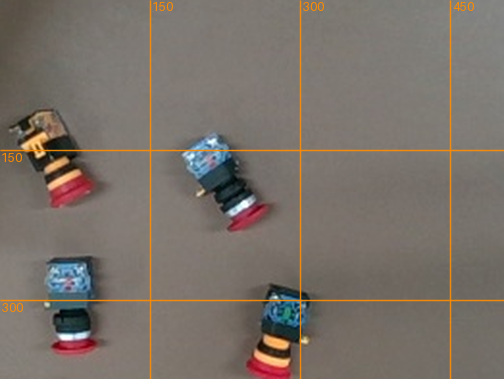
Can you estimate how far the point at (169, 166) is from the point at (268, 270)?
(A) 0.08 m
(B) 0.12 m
(B)
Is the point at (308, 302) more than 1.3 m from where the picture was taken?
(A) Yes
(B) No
(B)
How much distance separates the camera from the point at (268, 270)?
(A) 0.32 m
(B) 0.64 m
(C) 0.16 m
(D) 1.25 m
(B)
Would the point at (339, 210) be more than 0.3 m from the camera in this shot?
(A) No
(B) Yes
(B)
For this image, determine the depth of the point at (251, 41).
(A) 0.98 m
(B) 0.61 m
(B)
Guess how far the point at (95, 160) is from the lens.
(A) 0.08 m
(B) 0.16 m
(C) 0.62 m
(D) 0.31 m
(C)
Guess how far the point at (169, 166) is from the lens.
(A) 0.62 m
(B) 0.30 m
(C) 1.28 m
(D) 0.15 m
(A)
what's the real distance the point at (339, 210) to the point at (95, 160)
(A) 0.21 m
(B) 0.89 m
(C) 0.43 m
(A)
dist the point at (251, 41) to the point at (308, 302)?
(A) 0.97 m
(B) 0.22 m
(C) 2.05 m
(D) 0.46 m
(B)
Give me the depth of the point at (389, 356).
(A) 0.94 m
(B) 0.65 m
(B)
